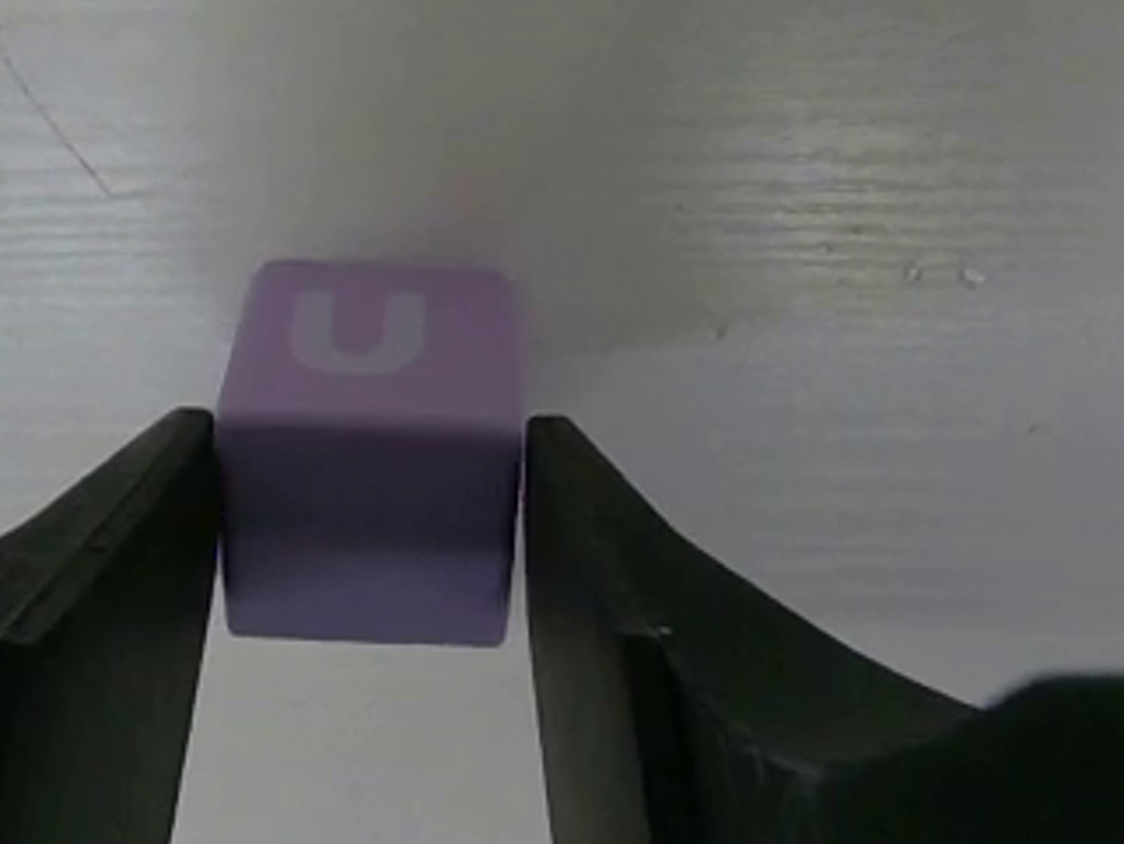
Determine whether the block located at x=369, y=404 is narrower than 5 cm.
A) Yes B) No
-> A
